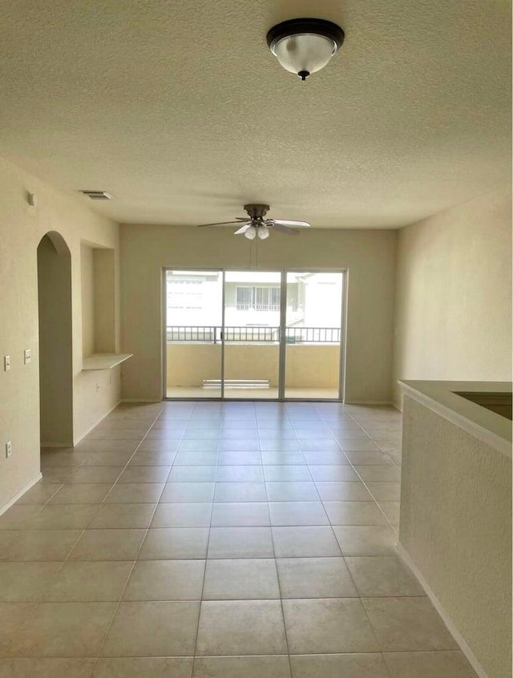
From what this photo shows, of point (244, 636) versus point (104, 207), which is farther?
point (104, 207)

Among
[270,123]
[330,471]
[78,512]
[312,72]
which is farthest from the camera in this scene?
[330,471]

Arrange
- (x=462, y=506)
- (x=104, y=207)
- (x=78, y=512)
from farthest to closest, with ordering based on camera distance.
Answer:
1. (x=104, y=207)
2. (x=78, y=512)
3. (x=462, y=506)

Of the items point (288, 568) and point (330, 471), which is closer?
point (288, 568)

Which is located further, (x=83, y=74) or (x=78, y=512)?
(x=78, y=512)

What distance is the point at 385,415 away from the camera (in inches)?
248

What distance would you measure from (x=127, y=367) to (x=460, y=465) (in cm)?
550

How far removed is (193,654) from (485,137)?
318 centimetres

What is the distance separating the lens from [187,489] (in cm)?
381

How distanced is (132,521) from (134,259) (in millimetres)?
4325

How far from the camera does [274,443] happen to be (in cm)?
503

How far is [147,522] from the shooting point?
10.7 feet

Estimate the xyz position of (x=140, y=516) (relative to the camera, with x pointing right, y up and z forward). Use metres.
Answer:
(-0.85, -1.30, 3.34)

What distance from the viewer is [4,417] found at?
340cm

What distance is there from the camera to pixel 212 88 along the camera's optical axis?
214cm

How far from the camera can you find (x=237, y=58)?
188 centimetres

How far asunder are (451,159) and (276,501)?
2.83 meters

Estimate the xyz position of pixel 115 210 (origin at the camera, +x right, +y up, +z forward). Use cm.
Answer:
(-168, 154, 545)

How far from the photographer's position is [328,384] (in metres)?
7.92

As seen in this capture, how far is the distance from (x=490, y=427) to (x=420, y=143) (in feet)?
6.11

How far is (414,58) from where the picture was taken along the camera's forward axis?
1.86 metres

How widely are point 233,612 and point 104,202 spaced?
416 centimetres

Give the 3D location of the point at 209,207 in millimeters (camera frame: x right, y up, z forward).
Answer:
(-520, 1462, 5055)
